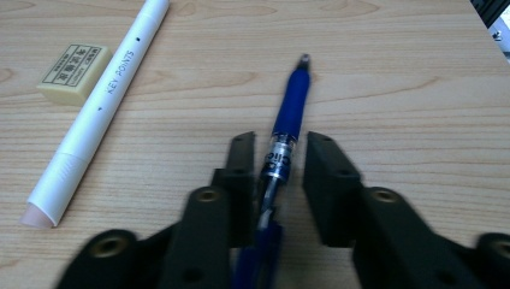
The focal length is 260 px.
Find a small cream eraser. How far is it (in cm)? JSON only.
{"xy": [66, 86], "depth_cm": 12.3}
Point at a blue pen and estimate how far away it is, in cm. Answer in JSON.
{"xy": [258, 259], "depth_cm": 7.8}
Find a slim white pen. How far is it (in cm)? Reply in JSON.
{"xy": [52, 194], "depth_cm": 9.8}
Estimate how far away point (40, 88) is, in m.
0.12
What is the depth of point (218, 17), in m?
0.17
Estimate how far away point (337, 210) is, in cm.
7.2
